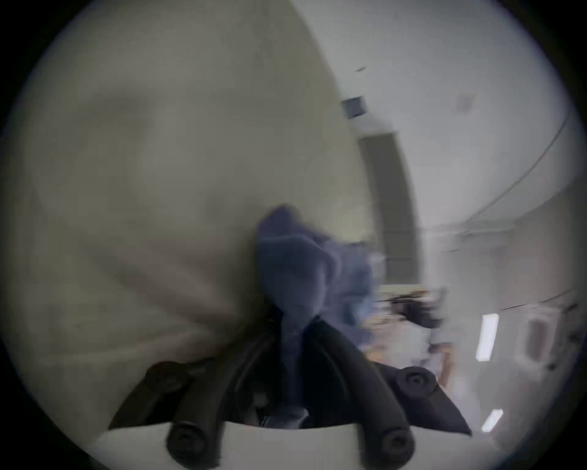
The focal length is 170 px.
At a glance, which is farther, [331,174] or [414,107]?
[414,107]

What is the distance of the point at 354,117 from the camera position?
41.47 inches

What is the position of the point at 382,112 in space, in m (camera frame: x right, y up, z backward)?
(0.646, 0.900, -0.947)

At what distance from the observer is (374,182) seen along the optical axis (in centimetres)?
107.1

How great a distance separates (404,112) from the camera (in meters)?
0.89

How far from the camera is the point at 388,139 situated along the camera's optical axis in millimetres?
1101

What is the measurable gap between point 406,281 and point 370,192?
618 millimetres

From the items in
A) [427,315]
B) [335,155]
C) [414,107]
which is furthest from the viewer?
[414,107]

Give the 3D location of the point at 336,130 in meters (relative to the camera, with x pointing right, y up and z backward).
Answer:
(0.118, 0.293, -0.417)

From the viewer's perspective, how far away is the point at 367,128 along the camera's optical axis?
3.760ft

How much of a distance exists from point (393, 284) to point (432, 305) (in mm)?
731

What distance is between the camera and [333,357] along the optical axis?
2.32 inches

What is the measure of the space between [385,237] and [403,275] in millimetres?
260

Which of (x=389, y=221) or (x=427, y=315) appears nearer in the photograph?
(x=427, y=315)

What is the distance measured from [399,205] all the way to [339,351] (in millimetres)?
1171

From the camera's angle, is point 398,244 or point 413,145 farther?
point 413,145

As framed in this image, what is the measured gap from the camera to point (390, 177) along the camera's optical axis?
103.9 centimetres

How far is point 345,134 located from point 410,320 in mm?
698

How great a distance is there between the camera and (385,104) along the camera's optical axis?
0.87 m

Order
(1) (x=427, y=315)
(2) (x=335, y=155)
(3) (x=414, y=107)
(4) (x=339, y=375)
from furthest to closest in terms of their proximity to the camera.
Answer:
(3) (x=414, y=107)
(2) (x=335, y=155)
(1) (x=427, y=315)
(4) (x=339, y=375)

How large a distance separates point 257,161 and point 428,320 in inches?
15.63

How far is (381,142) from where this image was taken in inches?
43.86

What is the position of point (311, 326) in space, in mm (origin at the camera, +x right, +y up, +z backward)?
(9, -48, -83)
